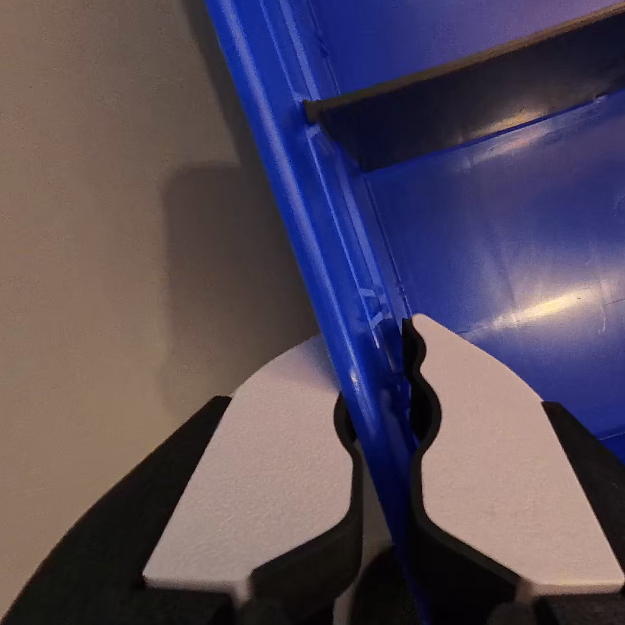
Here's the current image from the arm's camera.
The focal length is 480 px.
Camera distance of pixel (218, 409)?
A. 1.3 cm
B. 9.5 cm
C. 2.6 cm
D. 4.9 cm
B.
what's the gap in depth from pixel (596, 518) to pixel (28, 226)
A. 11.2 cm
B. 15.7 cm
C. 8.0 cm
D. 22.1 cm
B.
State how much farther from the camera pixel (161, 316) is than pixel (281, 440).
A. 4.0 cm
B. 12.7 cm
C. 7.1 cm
B.
